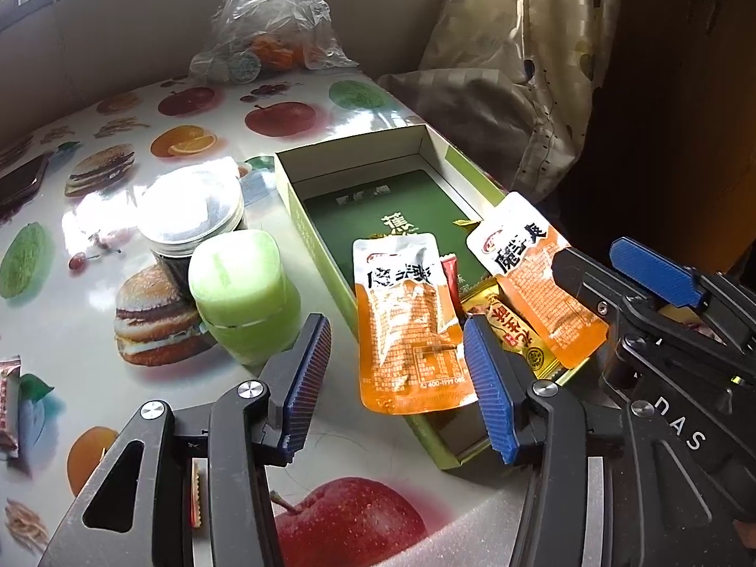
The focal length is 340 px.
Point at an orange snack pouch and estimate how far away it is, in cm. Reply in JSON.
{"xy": [413, 368], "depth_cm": 14.9}
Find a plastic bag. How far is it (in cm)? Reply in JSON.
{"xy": [271, 26], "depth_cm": 37.0}
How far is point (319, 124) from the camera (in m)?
0.36
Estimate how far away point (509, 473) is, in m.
0.15
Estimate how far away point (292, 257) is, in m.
0.24
